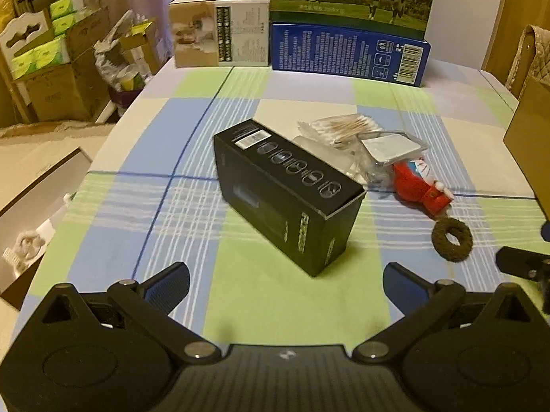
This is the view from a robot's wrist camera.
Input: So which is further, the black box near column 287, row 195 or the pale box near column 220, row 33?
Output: the pale box
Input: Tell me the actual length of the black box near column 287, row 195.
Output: 141 mm
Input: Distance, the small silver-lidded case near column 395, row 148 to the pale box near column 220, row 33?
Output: 364 mm
